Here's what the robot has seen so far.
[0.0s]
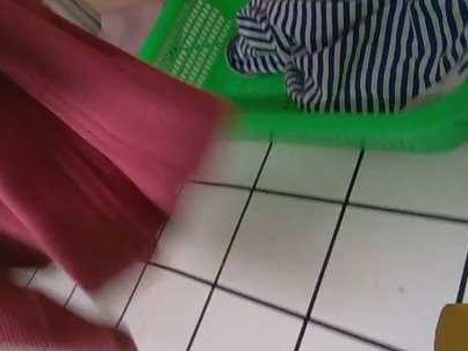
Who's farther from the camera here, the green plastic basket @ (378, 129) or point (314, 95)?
Point (314, 95) is further.
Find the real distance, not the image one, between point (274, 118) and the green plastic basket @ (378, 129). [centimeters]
They're about 8.6 centimetres apart.
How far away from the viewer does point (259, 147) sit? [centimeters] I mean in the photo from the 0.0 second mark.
Around 48.0 centimetres.
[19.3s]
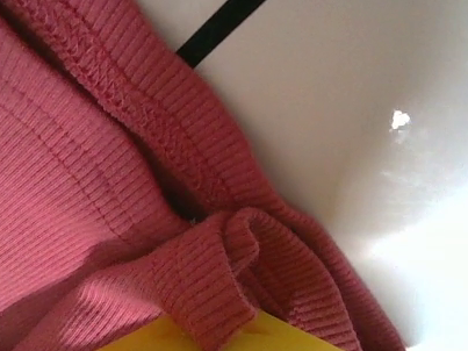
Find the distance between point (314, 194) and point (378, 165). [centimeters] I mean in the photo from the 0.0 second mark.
Somewhere around 6.1 centimetres.
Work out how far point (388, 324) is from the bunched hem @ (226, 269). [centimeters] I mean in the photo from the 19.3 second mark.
Around 4.8 centimetres, point to point.
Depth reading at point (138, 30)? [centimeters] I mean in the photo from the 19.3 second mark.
Its depth is about 6.9 centimetres.
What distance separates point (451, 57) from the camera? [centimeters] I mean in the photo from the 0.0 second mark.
About 32.9 centimetres from the camera.
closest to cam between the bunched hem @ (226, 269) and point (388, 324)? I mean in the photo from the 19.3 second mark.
The bunched hem @ (226, 269) is closest.
